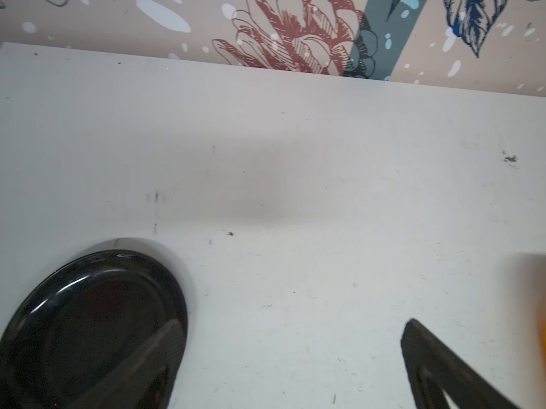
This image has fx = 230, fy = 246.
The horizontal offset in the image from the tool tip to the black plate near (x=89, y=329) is 18.4 centimetres left.
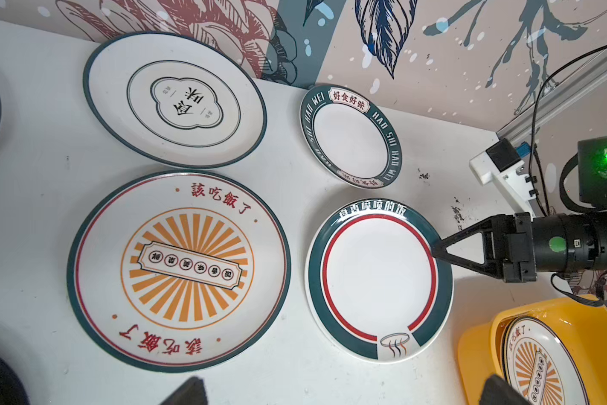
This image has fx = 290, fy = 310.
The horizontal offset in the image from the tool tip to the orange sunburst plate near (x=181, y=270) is 14.8 centimetres left.
